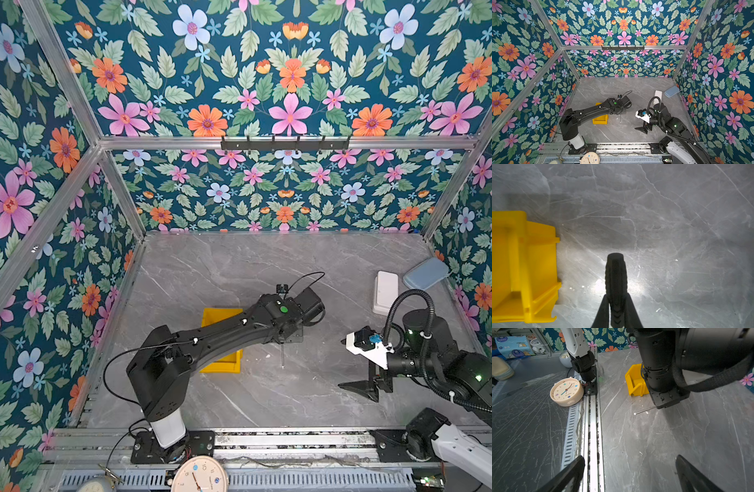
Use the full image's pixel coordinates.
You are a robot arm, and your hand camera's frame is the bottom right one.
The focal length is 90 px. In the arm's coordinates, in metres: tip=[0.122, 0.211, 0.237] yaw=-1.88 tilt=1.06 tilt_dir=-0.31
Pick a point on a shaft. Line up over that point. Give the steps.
Shaft: at (644, 410)
Where the gripper would land: (627, 468)
Gap right in the image ≈ 0.075 m
Gap up in the image ≈ 0.196 m
Image right, in the arm's axes = (cos(yaw), sin(yaw)) = (cos(-1.88), sin(-1.88)) = (-0.304, -0.953)
Image up, in the arm's axes = (-sin(yaw), cos(yaw)) = (0.953, -0.304)
Move = gap right × image right + gap up × image up = 0.075 × (-0.304, -0.953) + 0.196 × (0.953, -0.304) = (0.164, -0.131) m
New position = tip + move = (0.122, 0.211) + (0.164, -0.131) = (0.286, 0.080) m
Distance to move = √(0.164² + (-0.131)²) = 0.210 m
Lined up already (within 0.02 m)? 0.210 ≥ 0.02, so no
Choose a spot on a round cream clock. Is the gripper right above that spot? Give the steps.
Round cream clock: at (567, 391)
Where the gripper would land: (627, 468)
Gap right in the image ≈ -0.261 m
Gap up in the image ≈ 0.268 m
Image right, in the arm's axes = (cos(yaw), sin(yaw)) = (cos(-1.88), sin(-1.88)) = (-0.304, -0.953)
Image up, in the arm's axes = (-sin(yaw), cos(yaw)) = (0.953, -0.304)
Move = gap right × image right + gap up × image up = -0.261 × (-0.304, -0.953) + 0.268 × (0.953, -0.304) = (0.335, 0.167) m
New position = tip + move = (0.122, 0.211) + (0.335, 0.167) = (0.457, 0.378) m
Distance to move = √(0.335² + 0.167²) = 0.374 m
Lined up (within 0.02 m)? 0.374 ≥ 0.02, so no
